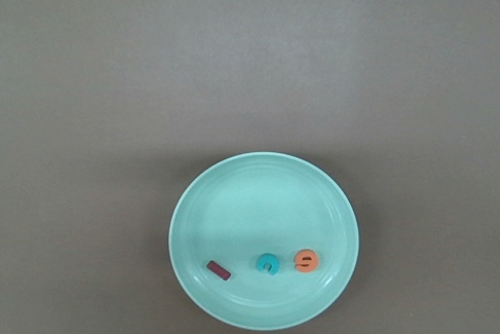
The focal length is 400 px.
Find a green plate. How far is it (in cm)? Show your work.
Location: (257, 203)
Opposite edges: (169, 240), (357, 240)
Apparent size = 357 - 169 = 188 px
Actual size ≈ 19.5 cm
Depth = focal length · actual size / apparent size = 400 · 19.5 / 188 = 41.5 cm
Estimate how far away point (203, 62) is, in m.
0.40
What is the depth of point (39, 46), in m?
0.41
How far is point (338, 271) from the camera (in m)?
0.42
